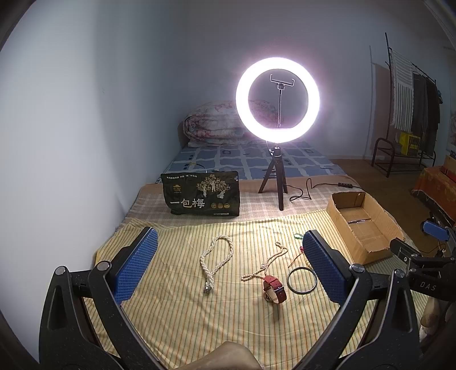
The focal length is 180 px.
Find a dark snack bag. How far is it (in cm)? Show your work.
Pixel: (201, 193)
Edges: (163, 194), (239, 193)
Size in the image = √((239 − 163)² + (194 − 193)²) = 76 px
Actual size ≈ 23.7 cm
Distance from the camera = focal length × actual size ÷ size in the image = 180 × 23.7 ÷ 76 = 56.1 cm
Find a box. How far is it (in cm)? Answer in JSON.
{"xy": [365, 224], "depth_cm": 41.9}
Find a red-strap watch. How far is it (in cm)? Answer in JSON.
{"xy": [273, 288], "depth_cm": 26.1}
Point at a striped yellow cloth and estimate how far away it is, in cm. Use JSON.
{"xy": [184, 313], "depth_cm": 26.1}
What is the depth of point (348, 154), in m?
1.849
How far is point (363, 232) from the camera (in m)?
0.393
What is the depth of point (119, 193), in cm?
52.7
